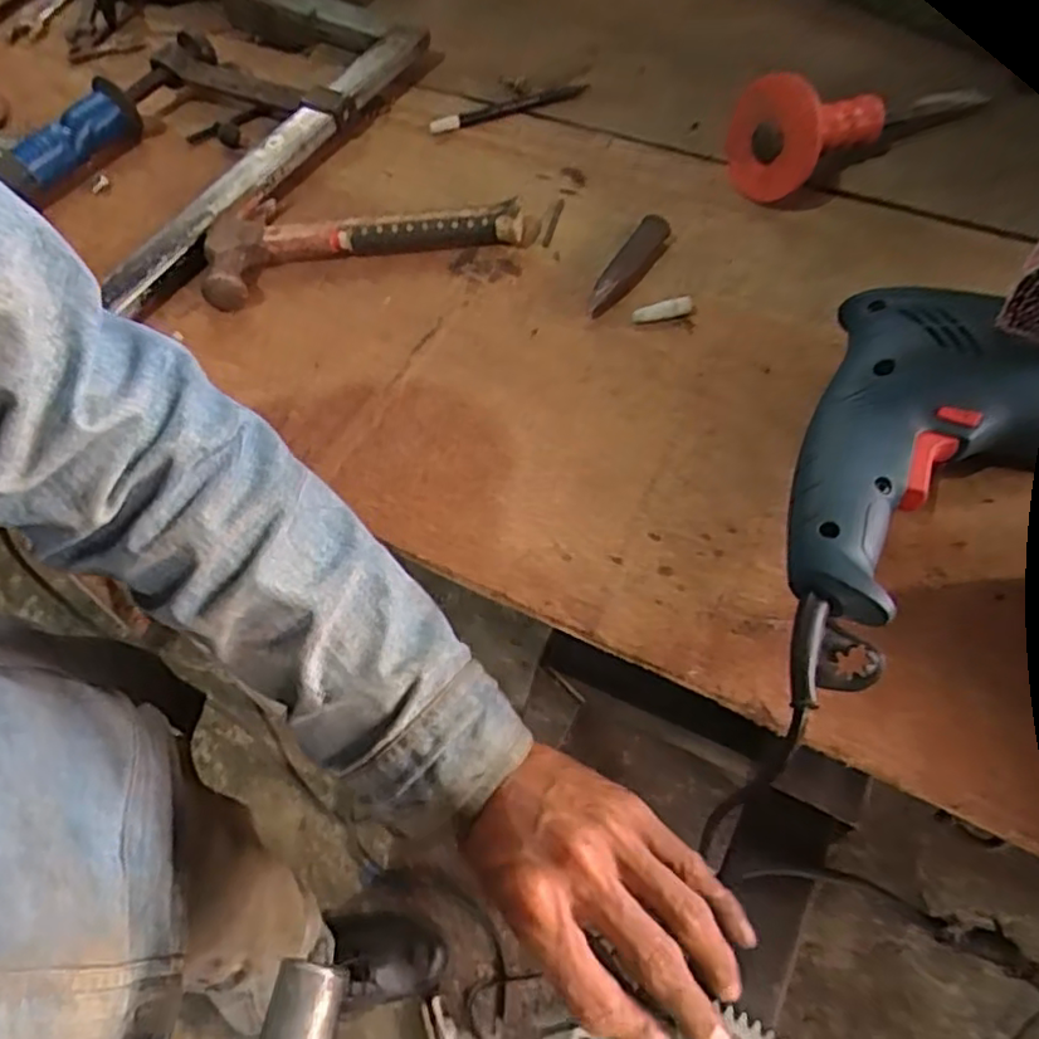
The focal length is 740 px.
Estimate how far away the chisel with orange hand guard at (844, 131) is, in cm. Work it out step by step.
Opposite edges: (744, 196), (974, 90)
Actual span: about 17.3 cm
Span in the image = sqrt((974 - 744)^2 + (196 - 90)^2) = 253 px
Distance from the camera = focal length * actual span / span in the image = 740 * 17.3 / 253 = 50.6 cm
